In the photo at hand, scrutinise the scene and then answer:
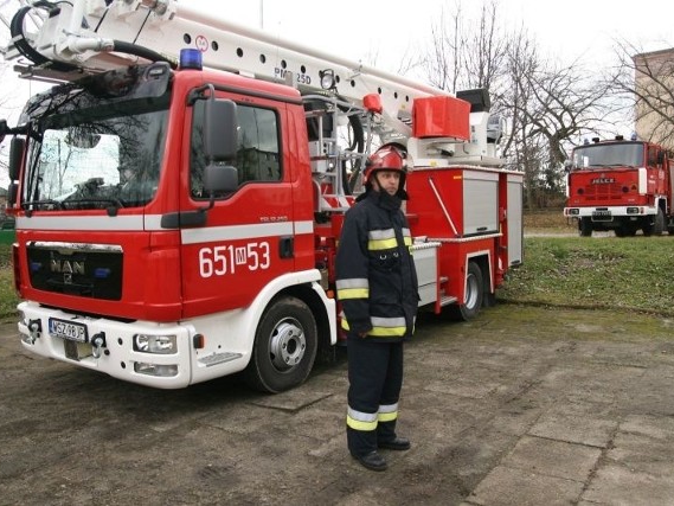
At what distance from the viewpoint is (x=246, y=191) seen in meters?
4.87

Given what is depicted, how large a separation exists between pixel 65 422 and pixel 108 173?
1.88 metres

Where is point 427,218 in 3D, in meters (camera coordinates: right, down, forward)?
(1.12, -0.43, 7.80)

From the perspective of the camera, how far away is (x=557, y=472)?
3652 mm

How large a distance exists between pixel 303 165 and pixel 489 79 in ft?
66.6

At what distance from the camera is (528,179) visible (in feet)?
105

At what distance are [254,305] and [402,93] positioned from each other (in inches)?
163

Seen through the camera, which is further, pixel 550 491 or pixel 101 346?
pixel 101 346

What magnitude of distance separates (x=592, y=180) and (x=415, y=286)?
1484cm

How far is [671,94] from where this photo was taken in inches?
932

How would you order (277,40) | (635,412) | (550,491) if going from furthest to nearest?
(277,40)
(635,412)
(550,491)

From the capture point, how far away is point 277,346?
5172mm

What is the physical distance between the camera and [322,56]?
261 inches

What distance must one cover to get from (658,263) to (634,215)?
739cm

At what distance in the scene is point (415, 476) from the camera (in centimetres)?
367

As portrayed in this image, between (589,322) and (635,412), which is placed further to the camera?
(589,322)

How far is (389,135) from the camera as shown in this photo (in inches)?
315

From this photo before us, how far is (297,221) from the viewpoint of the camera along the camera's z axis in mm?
5334

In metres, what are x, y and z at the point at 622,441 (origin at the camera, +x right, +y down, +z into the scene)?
(1.86, 1.23, 4.09)

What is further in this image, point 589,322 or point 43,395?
point 589,322

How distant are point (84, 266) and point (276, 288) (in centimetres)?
144

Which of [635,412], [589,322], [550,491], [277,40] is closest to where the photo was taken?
[550,491]

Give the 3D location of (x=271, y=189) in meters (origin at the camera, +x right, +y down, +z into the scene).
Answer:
(-0.52, -0.51, 5.08)
